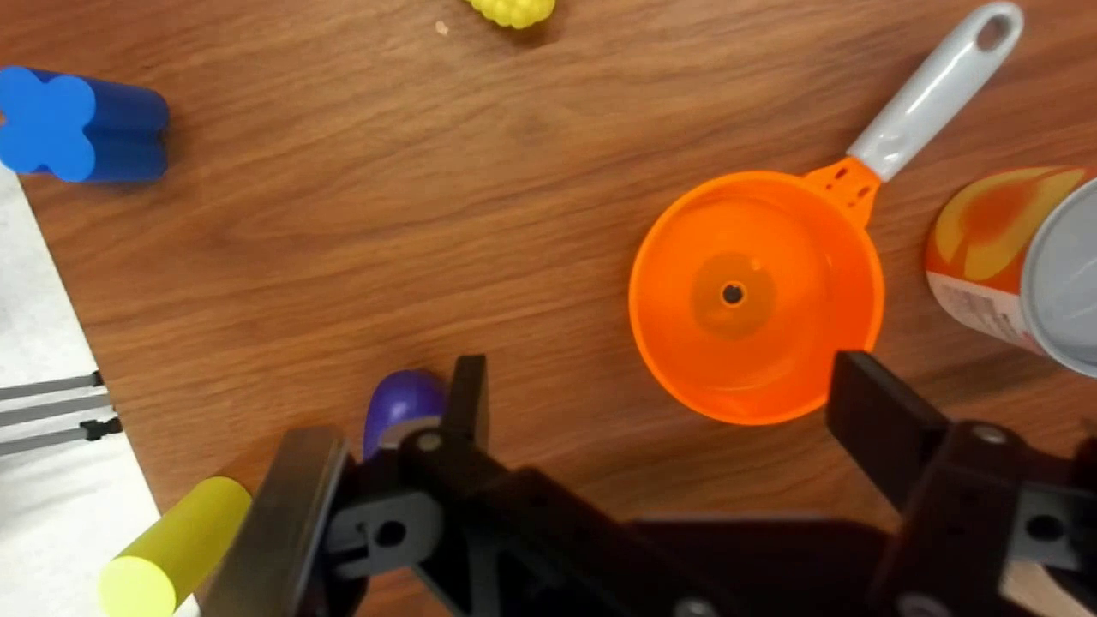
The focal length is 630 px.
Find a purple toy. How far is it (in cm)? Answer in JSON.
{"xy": [409, 395], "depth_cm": 24.9}
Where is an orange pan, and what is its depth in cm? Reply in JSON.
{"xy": [756, 285], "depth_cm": 25.2}
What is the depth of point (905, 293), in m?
0.26
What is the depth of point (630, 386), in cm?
27.0
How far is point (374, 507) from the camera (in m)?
0.11
